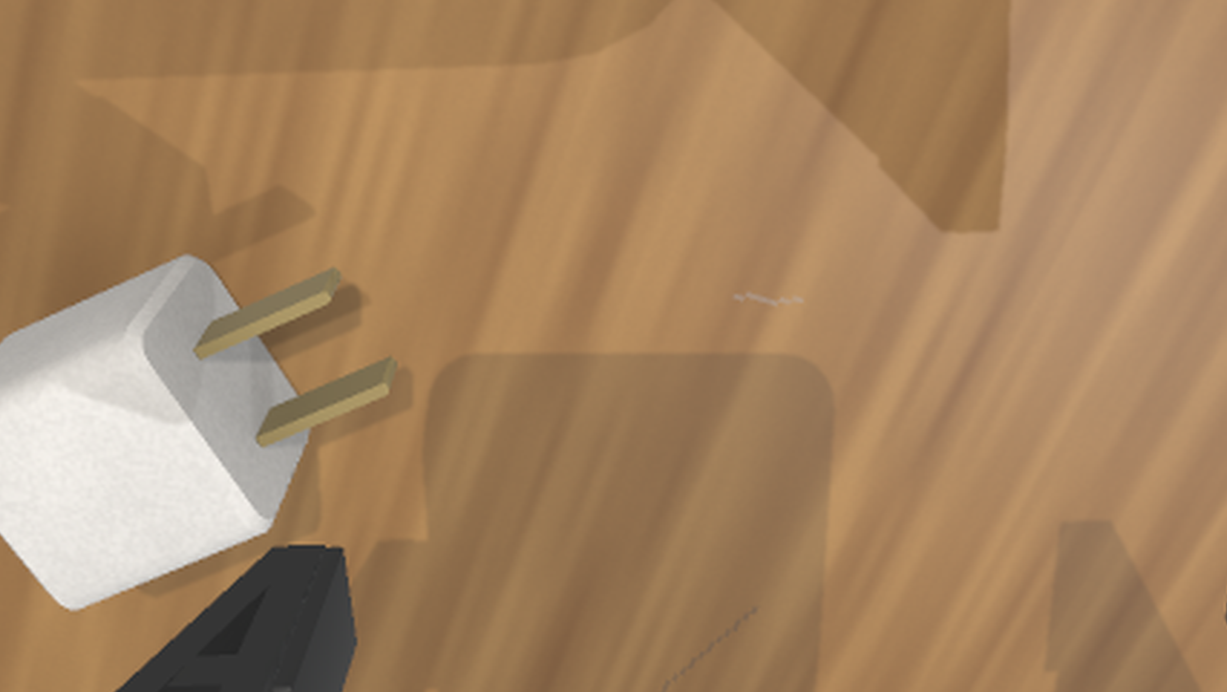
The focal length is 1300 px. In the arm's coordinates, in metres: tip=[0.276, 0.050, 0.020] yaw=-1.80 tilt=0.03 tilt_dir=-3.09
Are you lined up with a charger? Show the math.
Charger: pixel (139, 428)
Spot straight below the gripper: (753, 338)
Error right in the image: about -0.066 m
Error up in the image: about 0.005 m (as if seen from straight overhead; perspective puts the point's pixel below the landing spot)
Image right, in the arm's axes = (cos(yaw), sin(yaw)) = (cos(-1.80), sin(-1.80)) = (-0.227, -0.974)
Image up, in the arm's axes = (-sin(yaw), cos(yaw)) = (0.974, -0.227)
Move = error right * image right + error up * image up = -0.066 * (-0.227, -0.974) + 0.005 * (0.974, -0.227) = (0.020, 0.063) m
New position = tip + move = (0.276, 0.050) + (0.020, 0.063) = (0.296, 0.113) m
Length of the move = sqrt(0.020^2 + 0.063^2) = 0.066 m
Lined up (within 0.02 m)? 0.066 >= 0.02, so no
